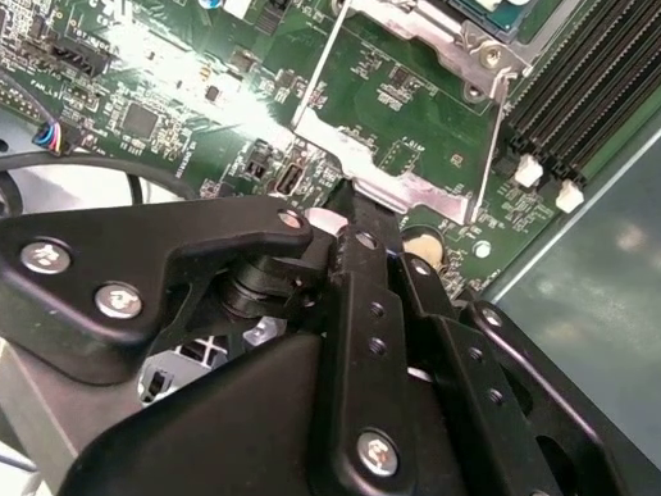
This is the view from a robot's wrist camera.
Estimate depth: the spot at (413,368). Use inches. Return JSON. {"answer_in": 4.1}
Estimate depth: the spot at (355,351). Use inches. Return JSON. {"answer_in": 3.1}
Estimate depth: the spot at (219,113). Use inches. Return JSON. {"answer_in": 7.3}
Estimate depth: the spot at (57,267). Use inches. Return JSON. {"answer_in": 2.7}
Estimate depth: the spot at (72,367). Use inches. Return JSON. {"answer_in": 2.6}
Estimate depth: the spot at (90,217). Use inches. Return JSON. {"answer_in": 3.2}
